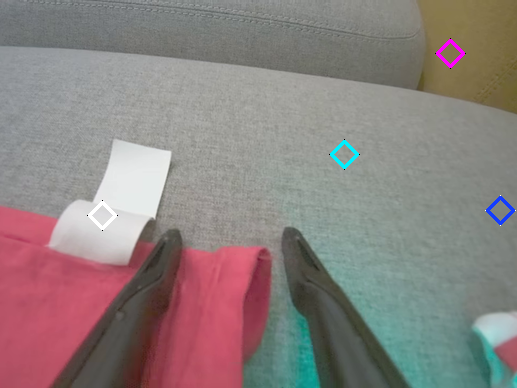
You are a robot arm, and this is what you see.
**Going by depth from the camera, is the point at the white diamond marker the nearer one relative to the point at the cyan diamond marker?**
Yes.

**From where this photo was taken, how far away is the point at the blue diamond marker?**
14.7 centimetres.

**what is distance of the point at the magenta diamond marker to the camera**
34.7 centimetres.

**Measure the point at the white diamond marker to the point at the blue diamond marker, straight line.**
18.9 centimetres.

